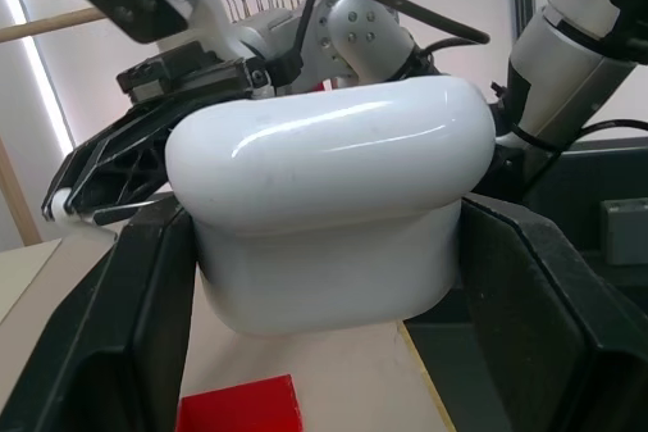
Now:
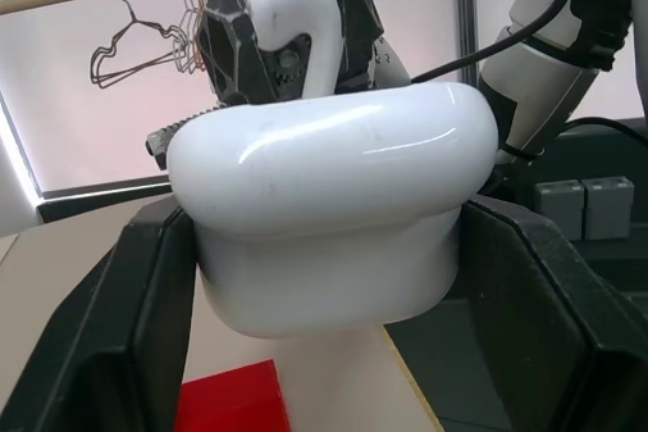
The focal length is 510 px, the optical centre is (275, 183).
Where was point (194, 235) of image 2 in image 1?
on the gripper
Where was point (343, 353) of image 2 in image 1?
[367, 371]
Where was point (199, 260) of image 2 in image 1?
on the gripper
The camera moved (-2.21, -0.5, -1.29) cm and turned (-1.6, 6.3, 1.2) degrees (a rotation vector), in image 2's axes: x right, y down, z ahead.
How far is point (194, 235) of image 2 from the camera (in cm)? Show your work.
In image 1: it moves with the camera, so can't triangulate
Depth by eye ~ 9.5 cm
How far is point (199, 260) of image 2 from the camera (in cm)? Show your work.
In image 1: it moves with the camera, so can't triangulate
Depth by eye ~ 9.8 cm
